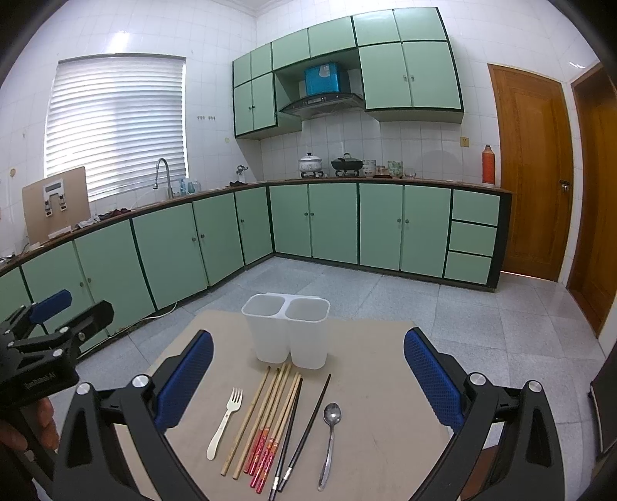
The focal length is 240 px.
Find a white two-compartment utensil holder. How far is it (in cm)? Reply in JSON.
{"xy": [284, 322], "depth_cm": 38.4}
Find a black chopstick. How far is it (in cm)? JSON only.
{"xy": [305, 435], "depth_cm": 28.3}
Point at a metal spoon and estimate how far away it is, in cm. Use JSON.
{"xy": [332, 411], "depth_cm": 32.1}
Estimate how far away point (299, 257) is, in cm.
241.5
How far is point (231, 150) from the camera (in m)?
2.410
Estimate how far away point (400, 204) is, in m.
1.653
